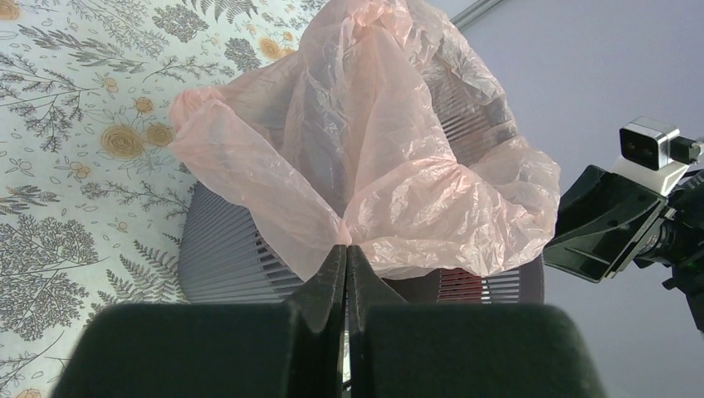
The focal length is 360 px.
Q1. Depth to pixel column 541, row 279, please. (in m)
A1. 0.309 meters

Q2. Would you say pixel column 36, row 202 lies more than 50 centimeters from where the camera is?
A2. no

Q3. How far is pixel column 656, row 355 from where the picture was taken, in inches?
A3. 27.5 inches

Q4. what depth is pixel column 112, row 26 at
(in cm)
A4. 40.9 centimeters

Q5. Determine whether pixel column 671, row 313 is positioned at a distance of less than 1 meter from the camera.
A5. yes

